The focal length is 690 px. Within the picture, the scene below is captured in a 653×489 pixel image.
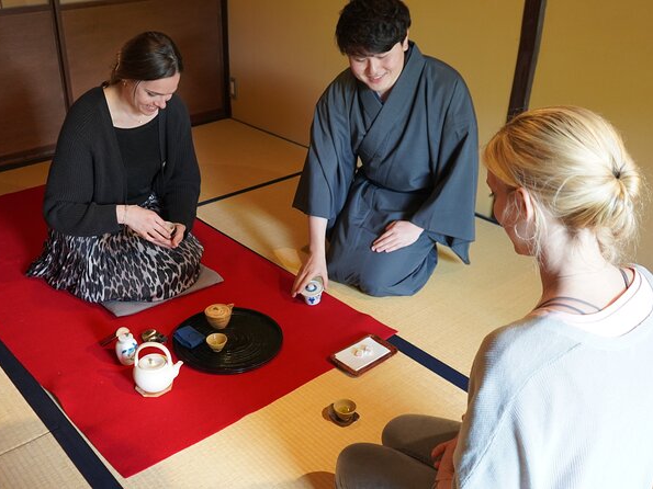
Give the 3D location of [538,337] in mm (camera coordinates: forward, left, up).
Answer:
(1068, -331, -145)

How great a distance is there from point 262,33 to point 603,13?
7.54 ft

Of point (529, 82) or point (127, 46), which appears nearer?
point (127, 46)

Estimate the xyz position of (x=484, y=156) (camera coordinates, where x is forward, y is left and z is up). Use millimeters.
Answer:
(1254, -290, 162)

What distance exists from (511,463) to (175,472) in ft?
3.58

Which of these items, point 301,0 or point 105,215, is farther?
point 301,0

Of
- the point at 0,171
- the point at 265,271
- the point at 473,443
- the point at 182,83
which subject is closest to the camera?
the point at 473,443

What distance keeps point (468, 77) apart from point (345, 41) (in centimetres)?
123

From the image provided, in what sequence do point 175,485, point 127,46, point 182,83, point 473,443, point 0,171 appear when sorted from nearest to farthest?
point 473,443, point 175,485, point 127,46, point 0,171, point 182,83

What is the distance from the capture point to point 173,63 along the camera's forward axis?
7.63 feet

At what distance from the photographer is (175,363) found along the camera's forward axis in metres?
2.29

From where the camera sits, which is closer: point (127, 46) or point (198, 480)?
point (198, 480)

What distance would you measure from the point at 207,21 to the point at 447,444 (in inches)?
151

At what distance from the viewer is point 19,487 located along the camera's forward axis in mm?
1831

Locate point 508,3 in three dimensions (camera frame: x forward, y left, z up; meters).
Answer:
(3.08, -0.82, 1.08)

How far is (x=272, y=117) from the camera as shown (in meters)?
4.60

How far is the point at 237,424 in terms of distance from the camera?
6.79ft

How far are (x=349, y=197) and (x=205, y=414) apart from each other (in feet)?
3.91

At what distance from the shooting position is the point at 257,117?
15.5 feet

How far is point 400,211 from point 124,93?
45.6 inches

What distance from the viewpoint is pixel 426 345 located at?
2.46 meters

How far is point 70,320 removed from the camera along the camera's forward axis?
251cm

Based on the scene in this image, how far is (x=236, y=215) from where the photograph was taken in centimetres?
341
